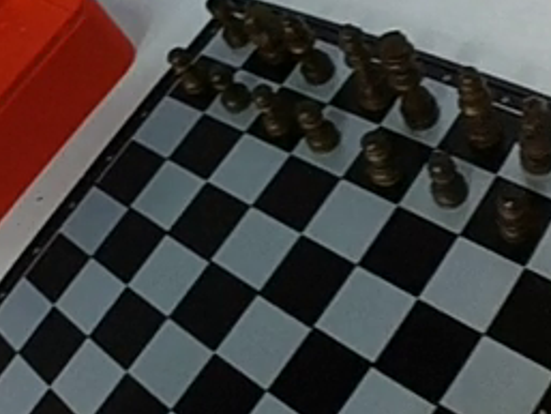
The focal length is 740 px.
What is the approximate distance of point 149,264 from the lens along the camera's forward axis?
35.3 centimetres

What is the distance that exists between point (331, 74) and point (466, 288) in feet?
0.449

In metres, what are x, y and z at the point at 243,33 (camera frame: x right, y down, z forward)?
(-0.018, -0.096, 0.401)

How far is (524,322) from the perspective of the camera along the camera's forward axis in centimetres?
27.0

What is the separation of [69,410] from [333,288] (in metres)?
0.137

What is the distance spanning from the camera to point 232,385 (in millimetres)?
304

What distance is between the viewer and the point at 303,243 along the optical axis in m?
0.325

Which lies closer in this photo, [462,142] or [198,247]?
[462,142]

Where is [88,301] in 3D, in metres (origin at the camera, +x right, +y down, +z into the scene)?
(-0.092, 0.047, 0.356)

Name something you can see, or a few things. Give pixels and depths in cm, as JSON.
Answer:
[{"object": "board", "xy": [318, 288], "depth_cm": 31.1}]

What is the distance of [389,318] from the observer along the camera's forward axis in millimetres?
293

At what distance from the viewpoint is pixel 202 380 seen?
31.1cm

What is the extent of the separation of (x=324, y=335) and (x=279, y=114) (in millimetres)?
113

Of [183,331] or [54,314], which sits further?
[54,314]

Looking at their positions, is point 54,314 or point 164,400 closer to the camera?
point 164,400

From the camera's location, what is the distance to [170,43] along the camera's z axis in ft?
1.486

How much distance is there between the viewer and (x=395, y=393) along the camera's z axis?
10.88 inches

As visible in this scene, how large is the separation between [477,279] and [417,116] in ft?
0.269
